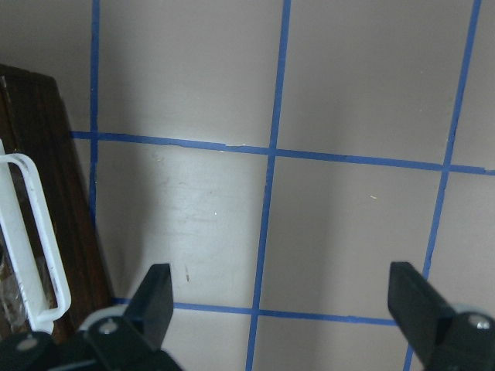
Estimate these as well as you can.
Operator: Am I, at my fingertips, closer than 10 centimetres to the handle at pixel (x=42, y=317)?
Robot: no
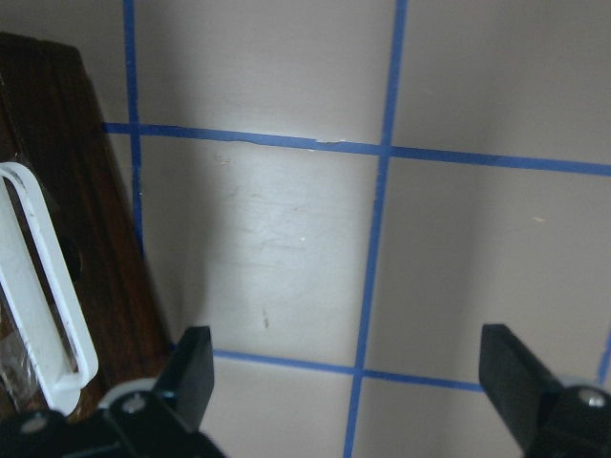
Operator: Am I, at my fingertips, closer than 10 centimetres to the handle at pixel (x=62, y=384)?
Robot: no
